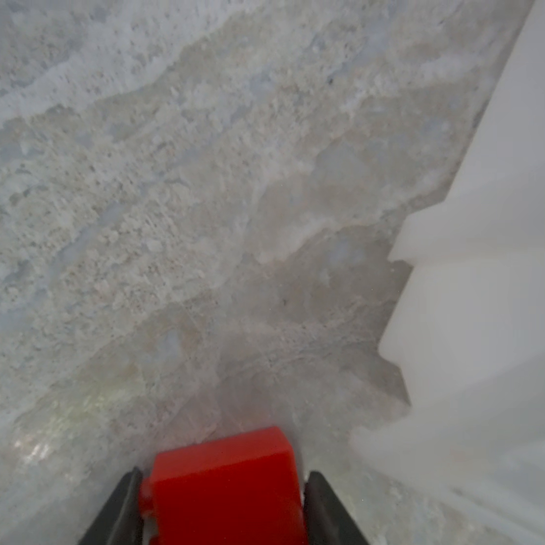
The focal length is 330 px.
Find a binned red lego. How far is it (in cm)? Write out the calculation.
Position in the image: (221, 495)
Edges: (158, 525), (300, 497)
Apparent size = √((300 - 158)² + (525 - 497)²) = 145 px
Actual size ≈ 3.8 cm
Depth = focal length · actual size / apparent size = 330 · 3.8 / 145 = 8.6 cm
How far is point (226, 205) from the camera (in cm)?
10.1
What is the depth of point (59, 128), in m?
0.10
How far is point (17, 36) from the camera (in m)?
0.10
